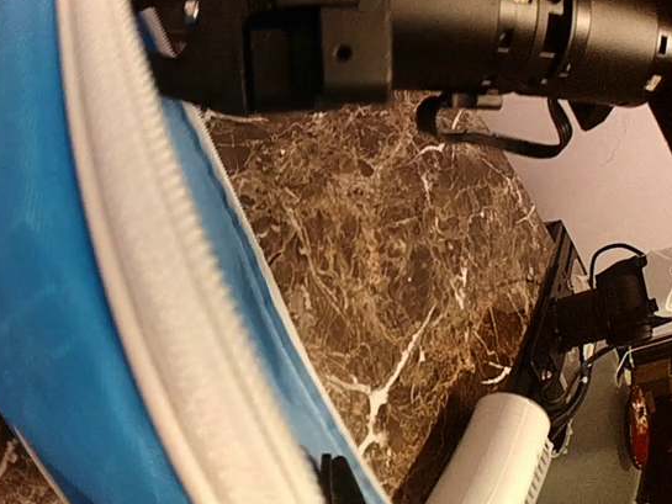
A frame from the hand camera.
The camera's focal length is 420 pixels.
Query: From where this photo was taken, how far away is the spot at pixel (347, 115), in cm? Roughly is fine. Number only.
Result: 35
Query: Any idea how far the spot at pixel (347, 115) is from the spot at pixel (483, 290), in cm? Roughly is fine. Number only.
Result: 21
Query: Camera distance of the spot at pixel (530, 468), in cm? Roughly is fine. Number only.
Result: 25
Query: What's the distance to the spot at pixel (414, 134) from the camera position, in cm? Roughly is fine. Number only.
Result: 40
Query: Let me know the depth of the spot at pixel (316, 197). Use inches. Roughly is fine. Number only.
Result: 12
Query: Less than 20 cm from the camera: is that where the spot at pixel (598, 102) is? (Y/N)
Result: Y
